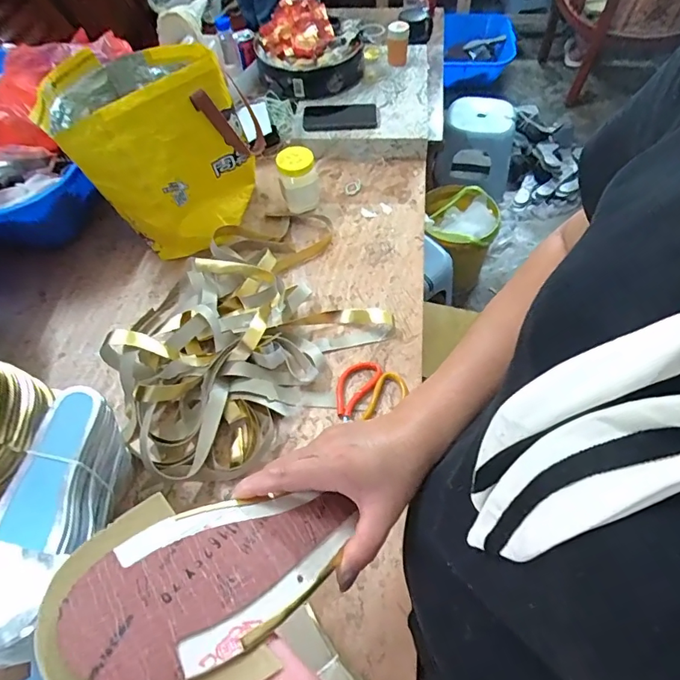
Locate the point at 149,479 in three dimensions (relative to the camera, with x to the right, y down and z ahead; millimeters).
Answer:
(-269, 197, 660)

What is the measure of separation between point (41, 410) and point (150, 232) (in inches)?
15.42

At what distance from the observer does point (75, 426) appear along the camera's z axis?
0.55m

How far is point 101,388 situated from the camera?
76.6 centimetres

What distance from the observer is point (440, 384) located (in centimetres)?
37.3

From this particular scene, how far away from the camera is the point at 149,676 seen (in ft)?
0.77

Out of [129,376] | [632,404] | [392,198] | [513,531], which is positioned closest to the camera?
[632,404]

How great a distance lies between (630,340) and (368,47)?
1176mm

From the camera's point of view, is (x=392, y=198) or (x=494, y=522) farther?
(x=392, y=198)

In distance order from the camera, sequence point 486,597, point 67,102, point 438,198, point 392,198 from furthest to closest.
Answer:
point 438,198, point 392,198, point 67,102, point 486,597

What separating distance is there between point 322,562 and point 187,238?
0.69 meters

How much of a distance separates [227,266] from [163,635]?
2.188 feet

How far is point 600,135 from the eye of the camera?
30.2 cm

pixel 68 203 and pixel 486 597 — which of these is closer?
pixel 486 597

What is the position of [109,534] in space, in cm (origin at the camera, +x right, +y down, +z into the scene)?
(-13.8, 11.6, 27.9)

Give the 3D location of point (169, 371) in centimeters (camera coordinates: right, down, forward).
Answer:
(-26.1, 4.8, 71.4)

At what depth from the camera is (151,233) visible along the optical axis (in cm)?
86.9

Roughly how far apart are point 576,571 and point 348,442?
0.20 metres

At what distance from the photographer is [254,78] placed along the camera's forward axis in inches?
44.44

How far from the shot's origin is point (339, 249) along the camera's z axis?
2.968ft

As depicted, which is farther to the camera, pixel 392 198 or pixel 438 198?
pixel 438 198

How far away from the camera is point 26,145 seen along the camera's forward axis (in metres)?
0.90

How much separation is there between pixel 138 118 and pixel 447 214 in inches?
42.96
